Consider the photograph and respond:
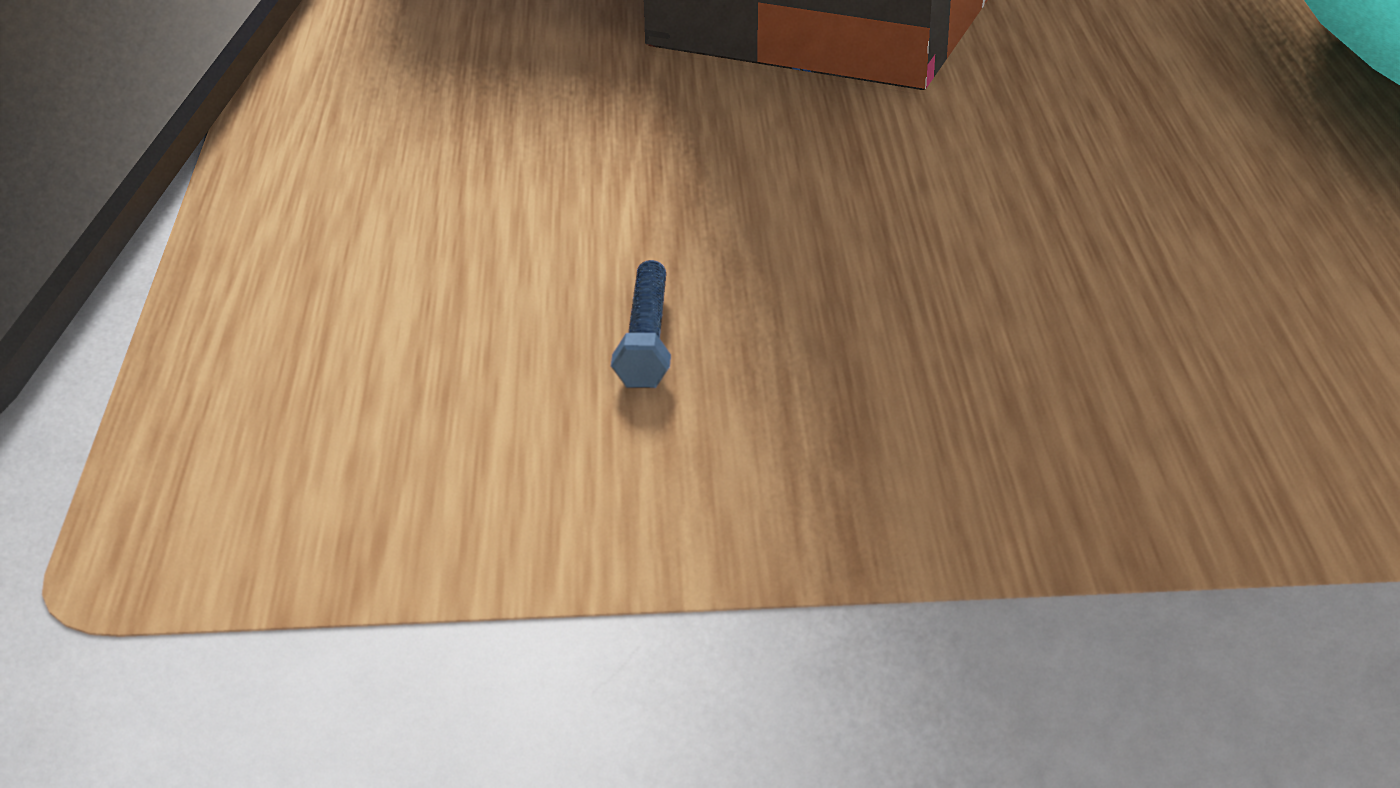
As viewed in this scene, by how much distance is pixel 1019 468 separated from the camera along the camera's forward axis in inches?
10.34

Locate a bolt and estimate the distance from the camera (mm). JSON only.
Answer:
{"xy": [643, 338], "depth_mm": 277}

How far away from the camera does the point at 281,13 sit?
0.386m

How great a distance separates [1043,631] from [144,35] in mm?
225

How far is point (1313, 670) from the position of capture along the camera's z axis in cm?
22.9

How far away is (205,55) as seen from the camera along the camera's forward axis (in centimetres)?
35.7

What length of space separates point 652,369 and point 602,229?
0.050 m

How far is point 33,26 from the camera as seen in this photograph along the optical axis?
36.9cm

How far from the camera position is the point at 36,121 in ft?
1.098

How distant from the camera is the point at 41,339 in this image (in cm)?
28.4

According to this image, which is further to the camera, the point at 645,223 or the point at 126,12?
the point at 126,12

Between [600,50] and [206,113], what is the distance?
82 mm

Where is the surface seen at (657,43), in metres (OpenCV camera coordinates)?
(-0.009, -0.072, 0.379)

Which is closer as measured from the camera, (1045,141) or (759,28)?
(1045,141)

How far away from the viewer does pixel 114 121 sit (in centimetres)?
33.4

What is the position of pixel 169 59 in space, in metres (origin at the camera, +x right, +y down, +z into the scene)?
(-0.102, -0.065, 0.356)

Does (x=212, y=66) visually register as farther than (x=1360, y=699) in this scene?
Yes

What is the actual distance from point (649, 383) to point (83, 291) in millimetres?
95
